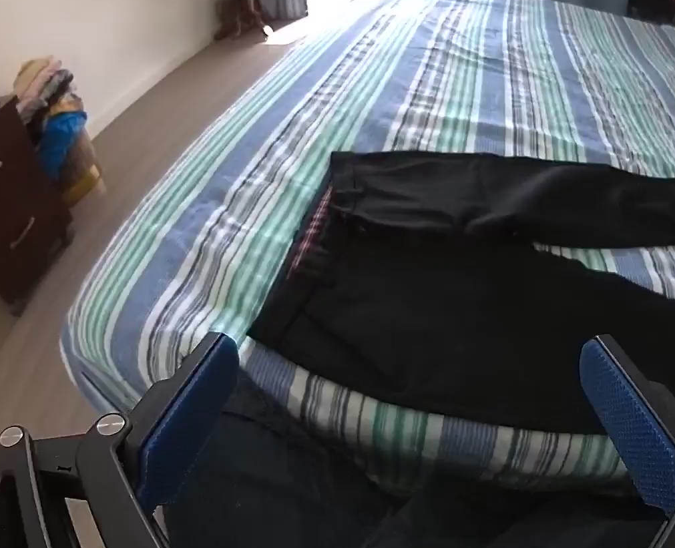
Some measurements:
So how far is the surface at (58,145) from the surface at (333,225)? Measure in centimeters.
126.2 centimeters or so.
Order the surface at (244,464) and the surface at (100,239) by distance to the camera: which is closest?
The surface at (244,464), it seems.
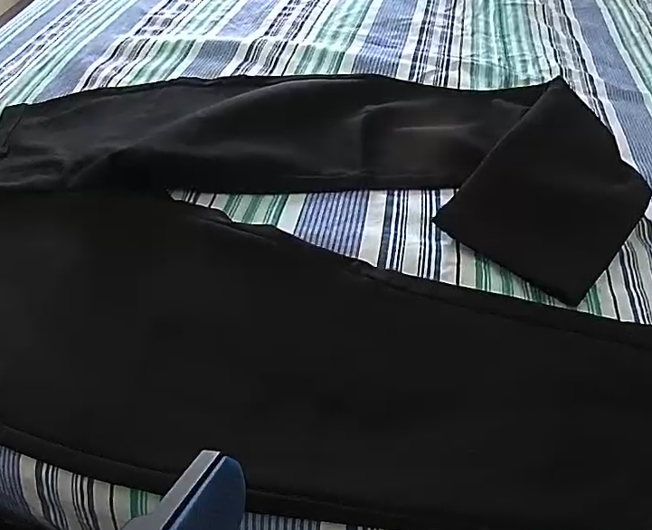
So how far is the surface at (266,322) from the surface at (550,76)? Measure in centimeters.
52.2 centimeters or so.
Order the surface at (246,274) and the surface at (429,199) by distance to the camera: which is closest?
The surface at (246,274), it seems.
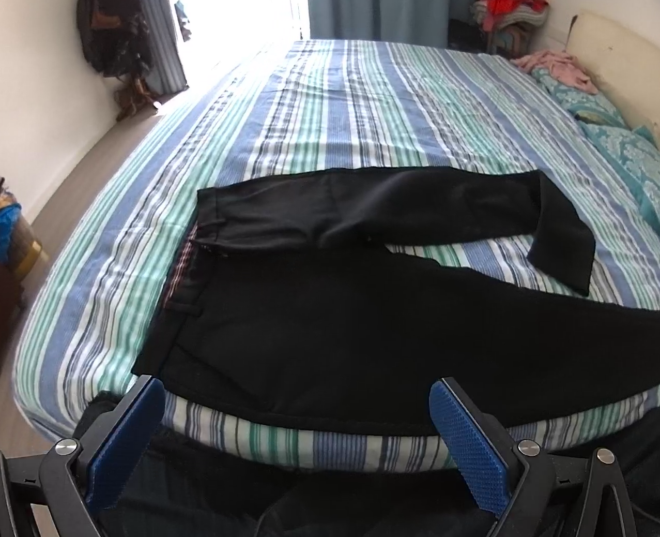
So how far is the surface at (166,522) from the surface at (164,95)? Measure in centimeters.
295.3 centimeters or so.
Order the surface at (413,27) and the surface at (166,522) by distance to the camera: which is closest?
The surface at (166,522), it seems.
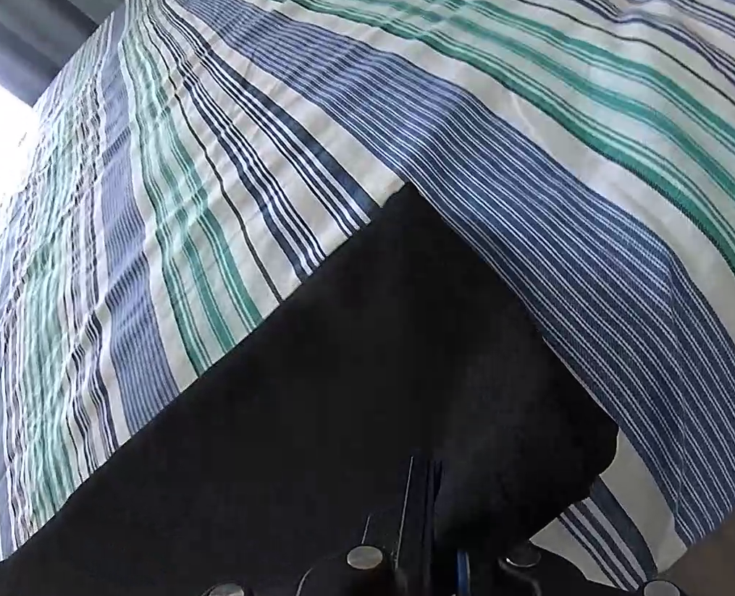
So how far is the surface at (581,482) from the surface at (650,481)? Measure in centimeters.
2.6 centimeters or so.
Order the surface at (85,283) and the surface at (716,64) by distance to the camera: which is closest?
The surface at (716,64), it seems.
